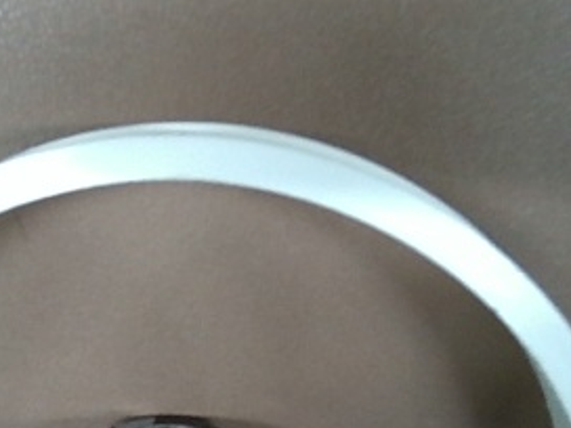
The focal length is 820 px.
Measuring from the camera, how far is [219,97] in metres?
0.145

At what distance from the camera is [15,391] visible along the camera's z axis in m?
0.156

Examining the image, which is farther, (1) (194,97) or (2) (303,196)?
(1) (194,97)

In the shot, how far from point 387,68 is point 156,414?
0.258ft

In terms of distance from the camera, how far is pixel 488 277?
128 mm

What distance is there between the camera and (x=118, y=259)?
0.151m

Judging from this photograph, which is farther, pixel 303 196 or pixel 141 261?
pixel 141 261

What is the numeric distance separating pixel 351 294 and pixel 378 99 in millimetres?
36

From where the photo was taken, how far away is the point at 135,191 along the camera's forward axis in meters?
0.148

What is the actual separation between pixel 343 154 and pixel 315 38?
0.065 feet

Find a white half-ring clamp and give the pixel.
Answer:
[194, 170]

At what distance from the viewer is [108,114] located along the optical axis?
5.70 inches

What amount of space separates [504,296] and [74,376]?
8.2 centimetres

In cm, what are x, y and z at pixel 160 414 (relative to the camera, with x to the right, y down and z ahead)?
(-2.5, 4.0, 15.8)

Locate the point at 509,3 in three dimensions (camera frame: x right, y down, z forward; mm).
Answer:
(36, -34, 143)

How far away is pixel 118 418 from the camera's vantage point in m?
0.158

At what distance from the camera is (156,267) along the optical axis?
15.1cm
